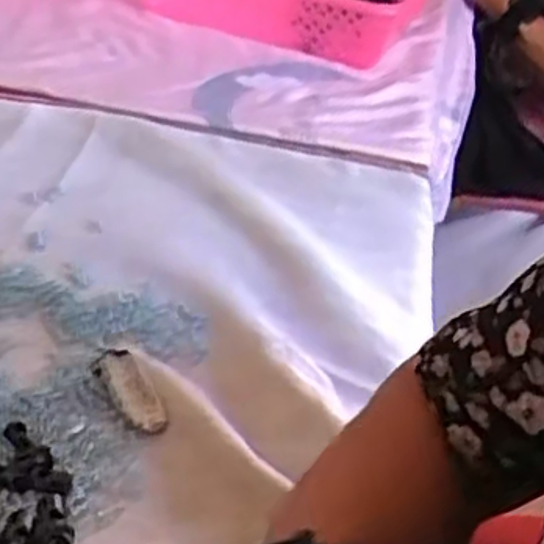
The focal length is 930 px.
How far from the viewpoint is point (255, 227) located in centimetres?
68.8

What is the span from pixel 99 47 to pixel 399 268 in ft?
1.34

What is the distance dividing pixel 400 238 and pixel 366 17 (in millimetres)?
298

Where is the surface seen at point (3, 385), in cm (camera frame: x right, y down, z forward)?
(-15.2, 6.4, 52.1)

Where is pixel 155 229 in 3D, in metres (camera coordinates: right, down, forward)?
(-0.083, -0.031, 0.664)

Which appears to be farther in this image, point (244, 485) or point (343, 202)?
point (343, 202)

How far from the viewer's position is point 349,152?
77.9 centimetres

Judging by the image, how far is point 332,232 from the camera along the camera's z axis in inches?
27.24

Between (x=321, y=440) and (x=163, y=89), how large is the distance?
1.457ft

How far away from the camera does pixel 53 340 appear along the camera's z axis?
56.1cm

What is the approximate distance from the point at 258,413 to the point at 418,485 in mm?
179

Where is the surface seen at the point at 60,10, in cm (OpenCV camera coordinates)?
(-21.7, -26.8, 95.0)

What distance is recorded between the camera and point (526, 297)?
0.36 metres

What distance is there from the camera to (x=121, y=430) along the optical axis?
50.6 cm

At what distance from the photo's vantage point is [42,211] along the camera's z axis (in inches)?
26.53

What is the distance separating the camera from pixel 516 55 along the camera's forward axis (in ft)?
3.99

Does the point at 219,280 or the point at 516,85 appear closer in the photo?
the point at 219,280

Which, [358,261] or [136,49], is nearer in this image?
[358,261]

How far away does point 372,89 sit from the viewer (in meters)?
0.90

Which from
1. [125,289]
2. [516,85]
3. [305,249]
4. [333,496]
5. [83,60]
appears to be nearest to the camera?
[333,496]

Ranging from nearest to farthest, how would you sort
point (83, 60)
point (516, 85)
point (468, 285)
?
point (83, 60), point (516, 85), point (468, 285)

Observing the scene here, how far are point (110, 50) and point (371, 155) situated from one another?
0.951ft

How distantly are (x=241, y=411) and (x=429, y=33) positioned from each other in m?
0.59
